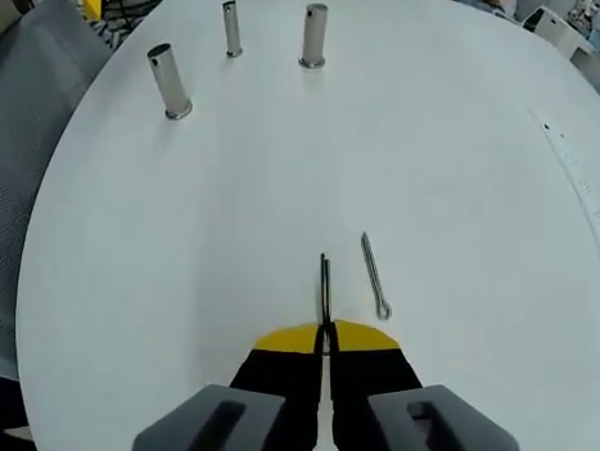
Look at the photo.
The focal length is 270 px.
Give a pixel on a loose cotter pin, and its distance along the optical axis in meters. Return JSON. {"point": [373, 274], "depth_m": 0.153}
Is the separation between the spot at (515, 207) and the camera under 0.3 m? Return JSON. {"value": true}
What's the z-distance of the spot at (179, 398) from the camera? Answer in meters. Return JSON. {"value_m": 0.119}
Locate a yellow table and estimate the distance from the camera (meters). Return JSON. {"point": null, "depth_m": null}
